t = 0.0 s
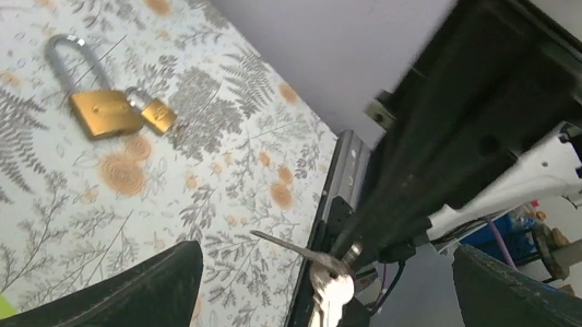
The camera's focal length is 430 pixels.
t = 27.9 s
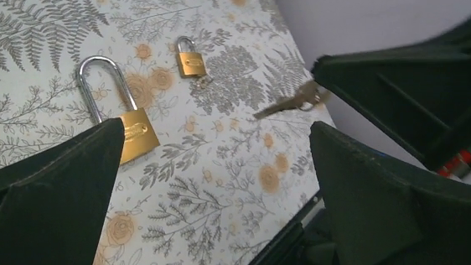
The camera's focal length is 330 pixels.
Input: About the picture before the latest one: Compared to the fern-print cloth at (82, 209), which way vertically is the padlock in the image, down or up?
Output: Up.
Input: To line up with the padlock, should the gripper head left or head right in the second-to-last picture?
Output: Left.
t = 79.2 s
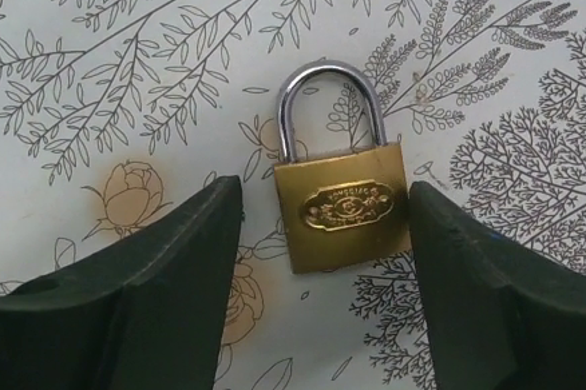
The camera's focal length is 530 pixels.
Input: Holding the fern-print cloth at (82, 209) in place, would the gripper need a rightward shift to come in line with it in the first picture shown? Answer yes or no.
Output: No.
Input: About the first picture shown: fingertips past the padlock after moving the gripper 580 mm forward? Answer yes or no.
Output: Yes.
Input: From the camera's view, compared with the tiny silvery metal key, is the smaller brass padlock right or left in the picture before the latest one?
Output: Left.
